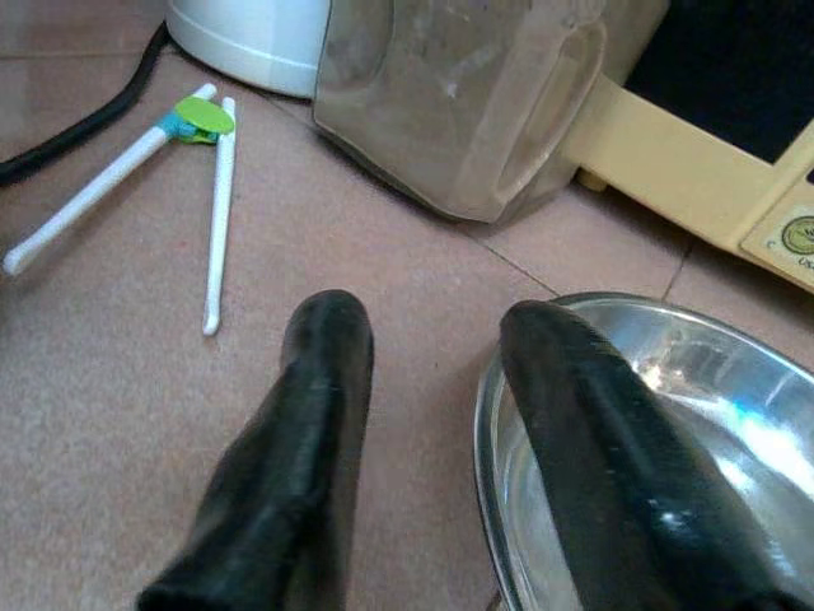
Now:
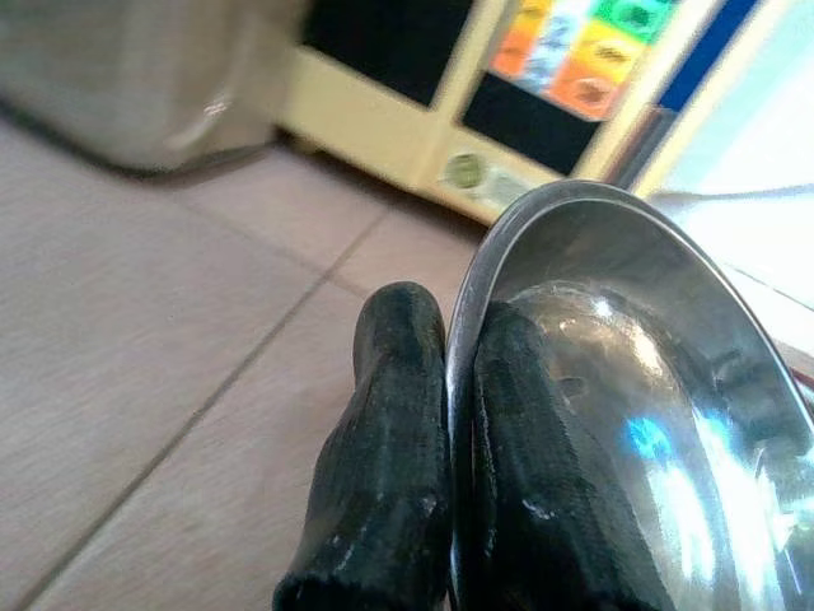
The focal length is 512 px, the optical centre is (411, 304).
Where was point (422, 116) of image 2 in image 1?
[763, 170]
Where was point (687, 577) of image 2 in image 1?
out of view
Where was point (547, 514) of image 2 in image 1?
on the gripper
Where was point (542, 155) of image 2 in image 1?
out of view
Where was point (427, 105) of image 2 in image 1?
[773, 156]
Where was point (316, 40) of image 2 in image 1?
[644, 81]
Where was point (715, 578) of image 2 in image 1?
out of view
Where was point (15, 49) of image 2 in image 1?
[383, 110]
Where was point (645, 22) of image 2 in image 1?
out of view
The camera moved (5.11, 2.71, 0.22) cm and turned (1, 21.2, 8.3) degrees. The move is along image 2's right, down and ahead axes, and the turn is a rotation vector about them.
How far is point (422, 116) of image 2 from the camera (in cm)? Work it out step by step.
Same point in image 1: (763, 170)
Lens distortion: small
With the camera's turn undone = (763, 170) rotated by (-1, -21.2, -8.3) degrees = (514, 169)
Shift in x = 514 - 422 = 92 px
Pixels from centre = 514 - 411 = 103 px
Depth = (focal length · move right - pixels from centre · move ahead) / shift = (512 · 5.11 - 103 · 0.22) / 92 = (2616.32 - 22.66) / 92 = 2593.66 / 92 = 28.2 cm
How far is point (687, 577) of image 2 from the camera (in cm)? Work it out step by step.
Same point in image 1: out of view, so can't triangulate
Depth ≈ 16.5 cm
